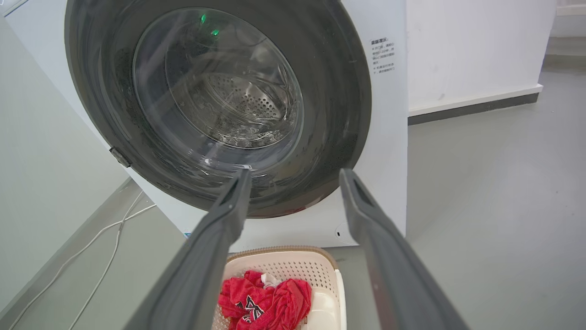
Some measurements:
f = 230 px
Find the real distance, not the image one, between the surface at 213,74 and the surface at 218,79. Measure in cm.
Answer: 1.2 centimeters
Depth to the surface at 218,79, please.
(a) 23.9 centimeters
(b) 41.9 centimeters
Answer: (b) 41.9 centimeters
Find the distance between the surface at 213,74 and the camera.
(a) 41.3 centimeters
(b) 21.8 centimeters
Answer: (a) 41.3 centimeters
